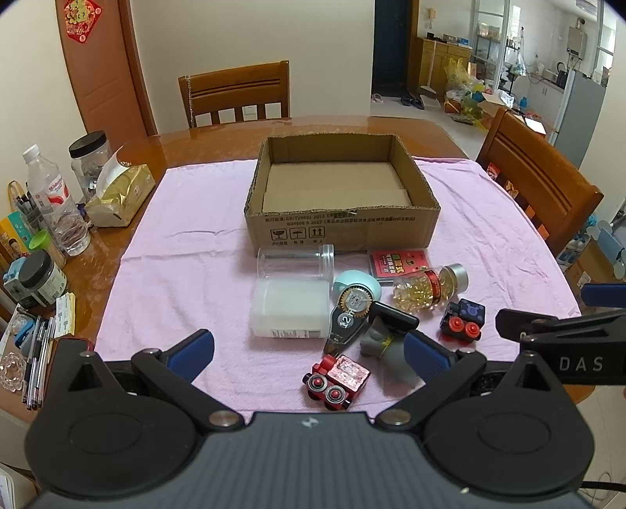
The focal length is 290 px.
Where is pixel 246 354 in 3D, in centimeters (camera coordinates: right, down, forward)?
(-7.0, 10.0, 30.6)

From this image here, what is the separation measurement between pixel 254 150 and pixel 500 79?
433.9 cm

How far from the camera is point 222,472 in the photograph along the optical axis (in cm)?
4.2

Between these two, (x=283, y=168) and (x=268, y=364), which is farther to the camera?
(x=283, y=168)

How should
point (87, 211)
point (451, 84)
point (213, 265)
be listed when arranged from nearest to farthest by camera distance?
point (213, 265), point (87, 211), point (451, 84)

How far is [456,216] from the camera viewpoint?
0.449 metres

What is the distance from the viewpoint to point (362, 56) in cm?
173.7

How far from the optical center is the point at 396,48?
10.043ft

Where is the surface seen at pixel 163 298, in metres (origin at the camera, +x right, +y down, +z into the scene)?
(-0.195, 0.047, 0.352)

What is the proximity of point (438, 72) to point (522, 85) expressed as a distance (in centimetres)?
162.1

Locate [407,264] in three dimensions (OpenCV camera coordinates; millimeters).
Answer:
(130, 1, 374)

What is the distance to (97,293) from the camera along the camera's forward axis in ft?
1.173

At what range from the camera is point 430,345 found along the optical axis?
11.2 centimetres

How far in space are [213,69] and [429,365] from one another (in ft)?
7.655

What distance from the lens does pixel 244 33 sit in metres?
1.544

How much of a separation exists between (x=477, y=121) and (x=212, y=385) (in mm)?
3655

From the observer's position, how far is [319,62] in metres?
1.771

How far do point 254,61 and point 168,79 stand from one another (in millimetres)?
692

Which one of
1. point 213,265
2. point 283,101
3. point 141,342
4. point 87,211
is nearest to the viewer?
point 141,342

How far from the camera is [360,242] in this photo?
381 mm

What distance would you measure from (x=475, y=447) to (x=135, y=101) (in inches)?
98.08

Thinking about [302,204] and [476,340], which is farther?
[302,204]

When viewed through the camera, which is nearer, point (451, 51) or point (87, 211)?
point (87, 211)
